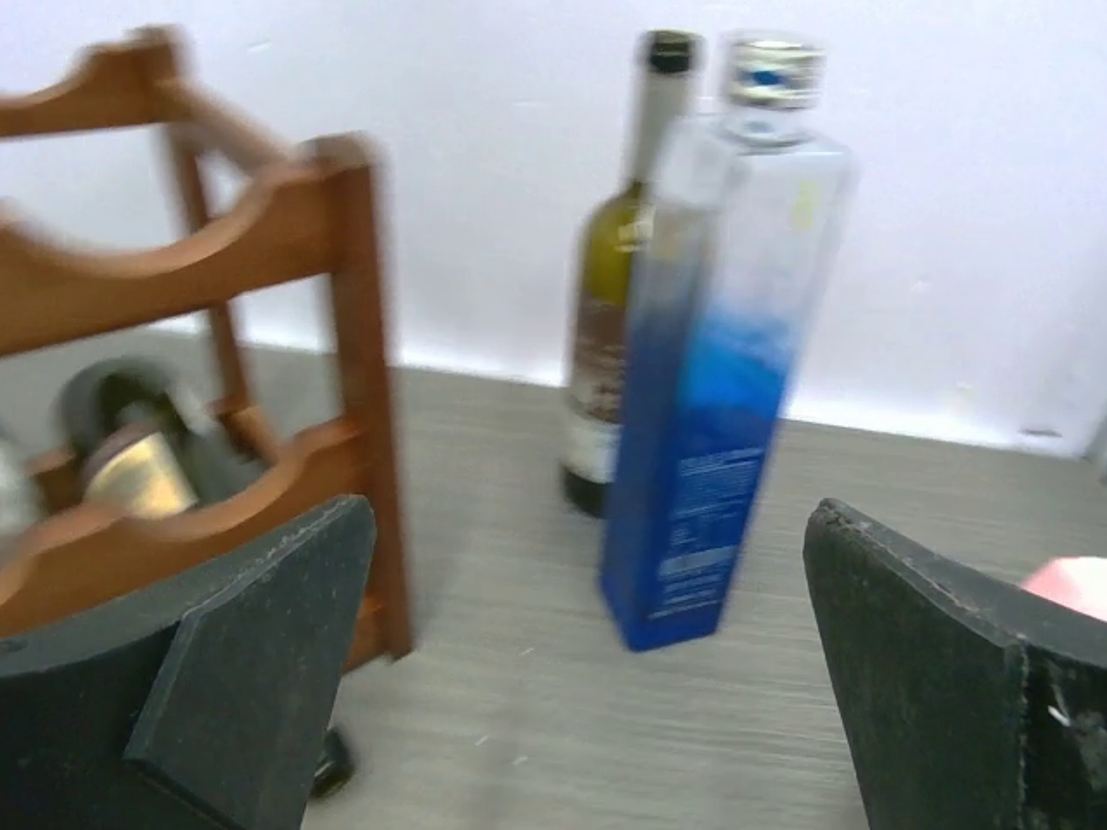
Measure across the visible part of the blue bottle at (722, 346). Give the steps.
Real size ≈ 7.9 cm
Opposite edges: (626, 322), (795, 365)
Size in pixels = √((795 - 626)² + (365 - 322)²) = 174 px
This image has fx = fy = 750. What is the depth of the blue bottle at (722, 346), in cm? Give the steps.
Depth = focal length × real size / size in pixels = 750 × 7.9 / 174 = 34.1 cm
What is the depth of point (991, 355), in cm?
60.6
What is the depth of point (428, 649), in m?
0.409
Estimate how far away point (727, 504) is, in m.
0.369
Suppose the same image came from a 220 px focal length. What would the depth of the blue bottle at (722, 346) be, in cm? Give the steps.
Depth = focal length × real size / size in pixels = 220 × 7.9 / 174 = 10.0 cm
